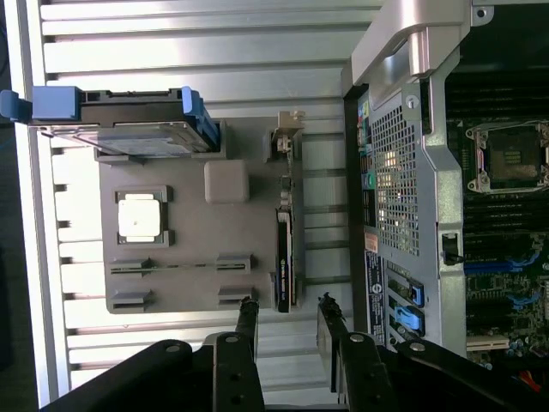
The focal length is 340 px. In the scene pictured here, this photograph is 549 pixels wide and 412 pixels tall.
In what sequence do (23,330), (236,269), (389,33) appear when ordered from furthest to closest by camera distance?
(23,330) > (236,269) > (389,33)

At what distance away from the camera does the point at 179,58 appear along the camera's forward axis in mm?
365

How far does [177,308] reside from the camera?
1.198 ft

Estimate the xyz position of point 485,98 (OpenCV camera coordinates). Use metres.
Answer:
(0.225, -0.119, 0.356)

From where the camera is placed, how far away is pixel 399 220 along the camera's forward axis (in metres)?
0.267

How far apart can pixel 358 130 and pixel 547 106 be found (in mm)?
208

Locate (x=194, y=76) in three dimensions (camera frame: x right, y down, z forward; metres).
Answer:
(-0.086, -0.145, 0.366)

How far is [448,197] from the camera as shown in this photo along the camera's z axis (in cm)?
20.6

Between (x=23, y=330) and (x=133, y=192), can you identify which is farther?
(x=23, y=330)

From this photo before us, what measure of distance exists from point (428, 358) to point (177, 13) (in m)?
0.399

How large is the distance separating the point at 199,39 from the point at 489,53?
0.944ft

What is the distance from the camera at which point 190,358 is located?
9.5 centimetres

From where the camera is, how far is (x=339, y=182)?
374mm

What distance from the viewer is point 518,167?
35.9 cm

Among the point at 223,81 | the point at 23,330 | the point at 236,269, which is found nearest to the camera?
the point at 236,269

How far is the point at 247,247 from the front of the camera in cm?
36.8

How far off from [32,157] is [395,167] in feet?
1.221

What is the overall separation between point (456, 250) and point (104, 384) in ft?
0.664

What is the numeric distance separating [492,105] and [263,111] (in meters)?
0.245

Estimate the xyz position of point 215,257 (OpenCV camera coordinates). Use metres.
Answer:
(-0.063, 0.051, 0.367)

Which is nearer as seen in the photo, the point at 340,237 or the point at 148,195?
the point at 148,195

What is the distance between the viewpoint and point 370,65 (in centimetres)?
27.0
